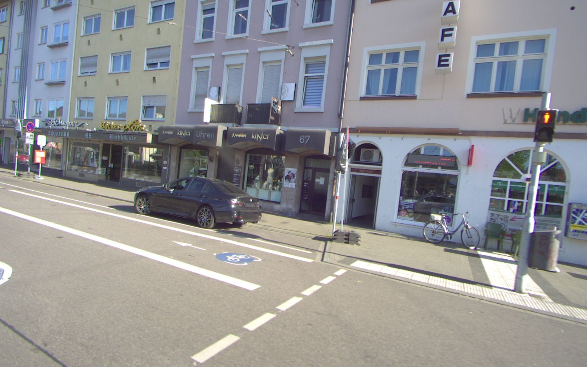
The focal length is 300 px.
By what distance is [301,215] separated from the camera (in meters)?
14.0

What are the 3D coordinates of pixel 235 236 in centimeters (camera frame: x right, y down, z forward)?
(-163, 118, 826)

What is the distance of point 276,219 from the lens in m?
12.6

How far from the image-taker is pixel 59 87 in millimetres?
22606

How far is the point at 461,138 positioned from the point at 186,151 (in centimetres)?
1413

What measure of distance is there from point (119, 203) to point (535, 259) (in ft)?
47.2

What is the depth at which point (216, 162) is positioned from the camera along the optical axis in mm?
15927

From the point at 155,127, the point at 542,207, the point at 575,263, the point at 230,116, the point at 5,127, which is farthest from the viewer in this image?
the point at 5,127

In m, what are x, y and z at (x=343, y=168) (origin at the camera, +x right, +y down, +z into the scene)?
(1.53, -0.71, 9.45)

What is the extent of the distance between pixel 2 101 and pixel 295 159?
29.9 meters

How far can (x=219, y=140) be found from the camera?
13.9 metres

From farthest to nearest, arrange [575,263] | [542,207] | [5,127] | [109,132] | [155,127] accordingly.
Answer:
1. [5,127]
2. [109,132]
3. [155,127]
4. [542,207]
5. [575,263]

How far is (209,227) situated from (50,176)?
68.0ft

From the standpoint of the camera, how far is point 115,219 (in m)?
8.70

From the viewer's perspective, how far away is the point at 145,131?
637 inches

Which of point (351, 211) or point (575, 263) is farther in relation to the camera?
point (351, 211)

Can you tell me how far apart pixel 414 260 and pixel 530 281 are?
236 cm

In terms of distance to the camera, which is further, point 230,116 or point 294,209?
point 230,116

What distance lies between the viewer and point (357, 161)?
14030 millimetres

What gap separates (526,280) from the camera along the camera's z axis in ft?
18.4

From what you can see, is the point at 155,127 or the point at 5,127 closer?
the point at 155,127

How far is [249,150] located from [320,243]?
25.0ft

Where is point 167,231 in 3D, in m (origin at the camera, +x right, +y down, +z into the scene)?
(-3.32, 1.00, 7.83)
